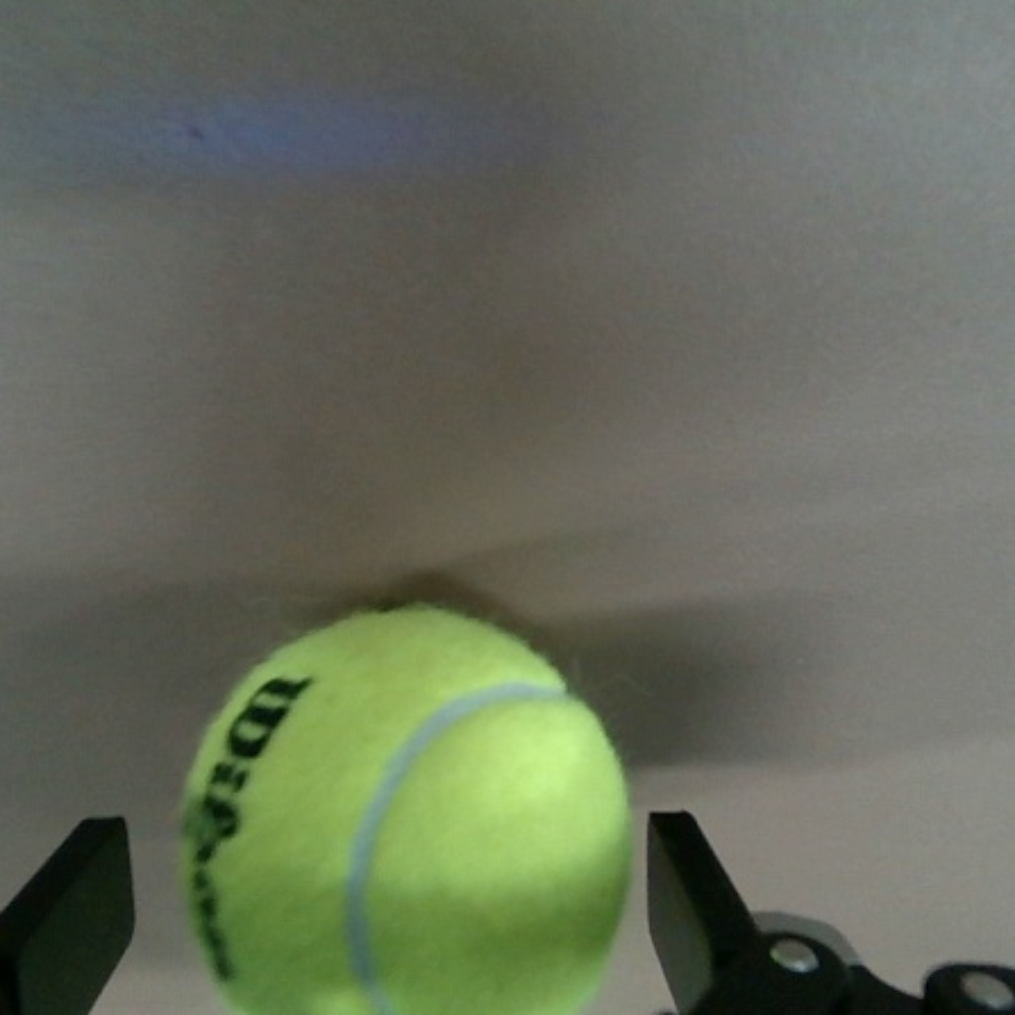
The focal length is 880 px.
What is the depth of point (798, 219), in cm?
11.6
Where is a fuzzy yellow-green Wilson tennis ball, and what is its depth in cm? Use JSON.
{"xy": [405, 857], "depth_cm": 11.6}
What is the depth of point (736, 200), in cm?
11.5
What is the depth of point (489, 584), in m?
0.152
